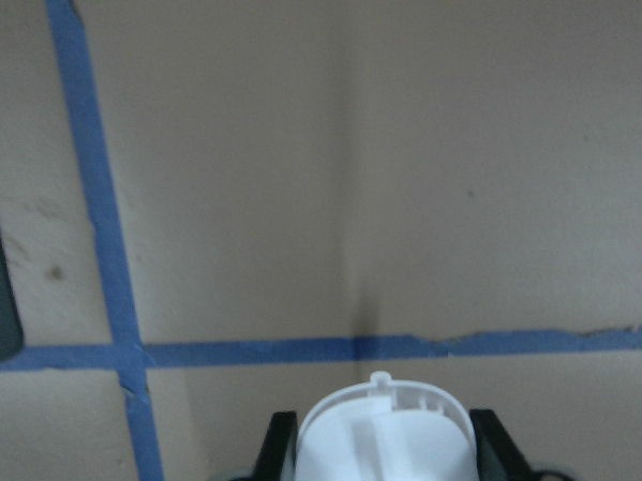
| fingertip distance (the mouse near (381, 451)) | 2.3 cm. |
